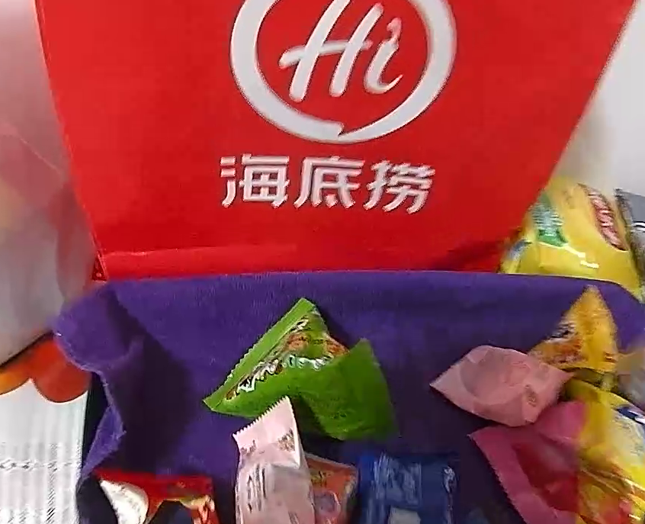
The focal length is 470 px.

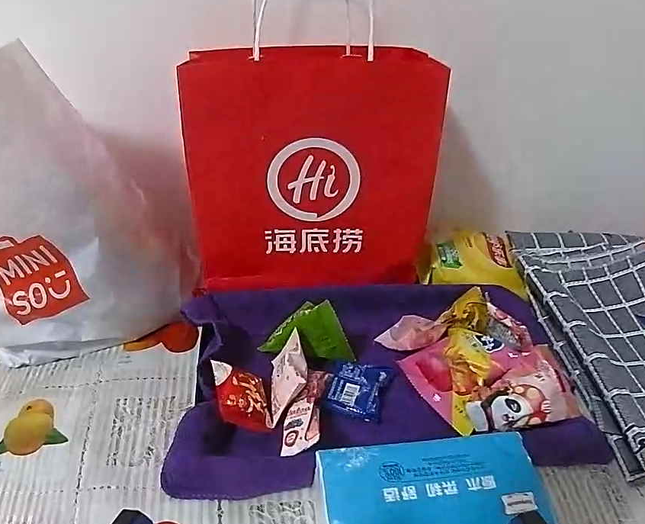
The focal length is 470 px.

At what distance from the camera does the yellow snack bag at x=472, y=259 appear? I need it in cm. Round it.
Approx. 53 centimetres
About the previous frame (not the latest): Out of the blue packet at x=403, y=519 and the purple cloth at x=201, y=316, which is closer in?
The blue packet
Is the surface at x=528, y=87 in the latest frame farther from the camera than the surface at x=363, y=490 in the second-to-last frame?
Yes
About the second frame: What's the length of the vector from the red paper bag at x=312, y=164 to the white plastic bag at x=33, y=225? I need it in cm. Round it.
Approx. 25 centimetres
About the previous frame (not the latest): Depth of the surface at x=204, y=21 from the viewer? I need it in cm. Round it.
Approx. 15 centimetres
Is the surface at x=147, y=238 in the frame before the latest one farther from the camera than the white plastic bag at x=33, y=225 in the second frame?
No
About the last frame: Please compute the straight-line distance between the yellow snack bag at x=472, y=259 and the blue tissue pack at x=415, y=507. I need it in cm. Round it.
Approx. 34 centimetres
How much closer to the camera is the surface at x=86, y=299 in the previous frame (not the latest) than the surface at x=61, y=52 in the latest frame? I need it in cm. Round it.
21 centimetres
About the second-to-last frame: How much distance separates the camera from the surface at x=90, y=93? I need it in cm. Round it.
Approx. 16 centimetres
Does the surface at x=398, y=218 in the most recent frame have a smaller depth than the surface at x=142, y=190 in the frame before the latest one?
No
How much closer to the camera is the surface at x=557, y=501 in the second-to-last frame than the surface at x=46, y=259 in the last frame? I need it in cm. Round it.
19 centimetres
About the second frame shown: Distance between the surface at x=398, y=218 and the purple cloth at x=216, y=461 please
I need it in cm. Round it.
Approx. 28 centimetres
